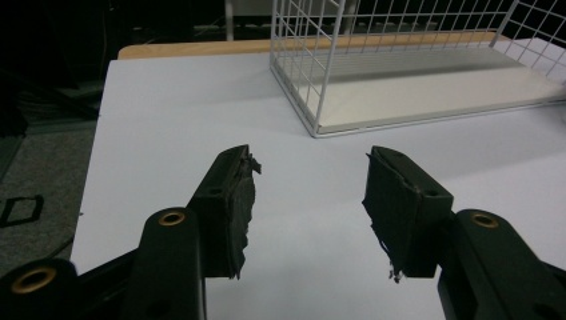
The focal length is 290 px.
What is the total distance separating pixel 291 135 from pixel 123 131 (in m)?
0.168

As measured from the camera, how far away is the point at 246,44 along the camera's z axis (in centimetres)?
47.1

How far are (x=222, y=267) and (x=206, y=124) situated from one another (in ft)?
0.796

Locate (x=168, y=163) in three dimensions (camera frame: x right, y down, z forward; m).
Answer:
(-0.102, 0.003, 0.259)

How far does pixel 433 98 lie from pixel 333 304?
0.284m

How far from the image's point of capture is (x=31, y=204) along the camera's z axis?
3.019 feet

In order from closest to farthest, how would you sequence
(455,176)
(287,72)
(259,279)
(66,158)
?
(259,279) < (455,176) < (287,72) < (66,158)

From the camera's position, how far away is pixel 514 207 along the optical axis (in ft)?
0.829

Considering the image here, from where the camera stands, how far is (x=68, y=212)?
2.991ft

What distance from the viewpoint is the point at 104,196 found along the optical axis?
0.228 meters

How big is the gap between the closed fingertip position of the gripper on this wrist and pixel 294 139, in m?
0.185

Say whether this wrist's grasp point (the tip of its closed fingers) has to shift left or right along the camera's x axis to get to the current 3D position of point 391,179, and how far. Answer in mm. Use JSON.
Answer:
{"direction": "right", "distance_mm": 23}

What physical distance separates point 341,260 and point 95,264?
0.540 ft

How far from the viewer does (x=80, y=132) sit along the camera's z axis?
3.872ft

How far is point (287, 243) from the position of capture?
0.210 meters

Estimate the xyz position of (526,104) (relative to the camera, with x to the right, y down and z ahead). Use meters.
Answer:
(0.320, -0.073, 0.378)

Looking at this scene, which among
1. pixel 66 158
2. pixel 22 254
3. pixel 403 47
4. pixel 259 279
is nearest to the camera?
pixel 259 279

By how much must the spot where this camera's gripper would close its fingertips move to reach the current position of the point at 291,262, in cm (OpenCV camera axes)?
(-0.4, 6.8, 8.8)

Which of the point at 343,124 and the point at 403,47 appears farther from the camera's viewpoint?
the point at 403,47

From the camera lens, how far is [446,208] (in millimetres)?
73

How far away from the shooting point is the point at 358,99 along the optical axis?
0.335m

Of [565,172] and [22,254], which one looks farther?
[22,254]

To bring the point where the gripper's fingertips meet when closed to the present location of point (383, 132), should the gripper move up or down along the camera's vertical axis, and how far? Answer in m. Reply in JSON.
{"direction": "up", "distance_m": 0.032}

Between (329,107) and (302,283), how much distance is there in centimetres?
19.3

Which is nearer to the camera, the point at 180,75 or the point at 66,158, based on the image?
the point at 180,75

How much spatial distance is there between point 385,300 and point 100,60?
1408 millimetres

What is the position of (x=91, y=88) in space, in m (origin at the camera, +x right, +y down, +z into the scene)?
(-0.817, -0.306, 1.224)
